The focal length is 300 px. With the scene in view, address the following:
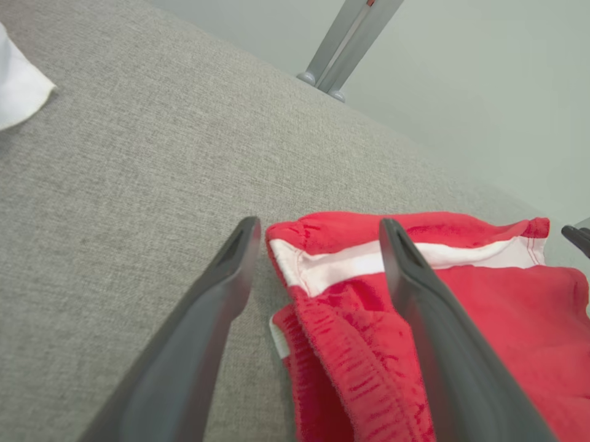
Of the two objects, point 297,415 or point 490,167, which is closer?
point 297,415

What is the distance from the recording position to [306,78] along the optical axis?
22.80 inches

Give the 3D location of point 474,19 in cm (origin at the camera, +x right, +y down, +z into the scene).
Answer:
(30.3, -34.2, 47.2)

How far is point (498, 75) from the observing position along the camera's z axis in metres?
0.544

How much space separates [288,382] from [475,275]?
170mm

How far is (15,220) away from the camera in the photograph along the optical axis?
0.364 ft

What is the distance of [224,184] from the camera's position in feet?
0.534

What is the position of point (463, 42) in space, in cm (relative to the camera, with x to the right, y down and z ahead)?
(30.0, -32.0, 50.3)

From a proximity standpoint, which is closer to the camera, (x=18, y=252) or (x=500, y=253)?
(x=18, y=252)

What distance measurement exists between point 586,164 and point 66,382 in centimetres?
104.7

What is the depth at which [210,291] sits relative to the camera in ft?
0.246

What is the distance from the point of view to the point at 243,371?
0.396ft

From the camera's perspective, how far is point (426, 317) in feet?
0.231

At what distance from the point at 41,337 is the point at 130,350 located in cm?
2.7

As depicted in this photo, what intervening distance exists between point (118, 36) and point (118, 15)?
3.2cm

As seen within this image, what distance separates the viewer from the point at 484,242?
23.9 cm

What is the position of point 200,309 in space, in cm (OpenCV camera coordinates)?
(-2.2, 2.0, 7.1)

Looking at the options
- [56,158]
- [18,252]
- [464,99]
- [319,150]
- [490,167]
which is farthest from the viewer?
[490,167]

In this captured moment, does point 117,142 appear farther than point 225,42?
No

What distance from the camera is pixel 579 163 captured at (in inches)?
27.87

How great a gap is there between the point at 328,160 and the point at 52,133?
0.158 metres

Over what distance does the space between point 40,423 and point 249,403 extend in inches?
2.54

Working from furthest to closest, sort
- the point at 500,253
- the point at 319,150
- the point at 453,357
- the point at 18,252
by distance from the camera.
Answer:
the point at 500,253, the point at 319,150, the point at 18,252, the point at 453,357
